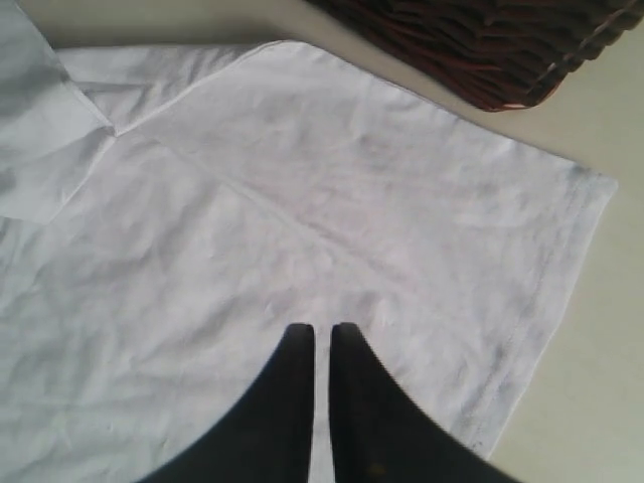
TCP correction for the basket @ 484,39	Right: 8 cm; up: 7 cm.
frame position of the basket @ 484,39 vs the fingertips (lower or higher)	Higher.
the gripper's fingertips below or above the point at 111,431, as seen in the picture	Above.
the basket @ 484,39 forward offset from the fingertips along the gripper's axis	16 cm.
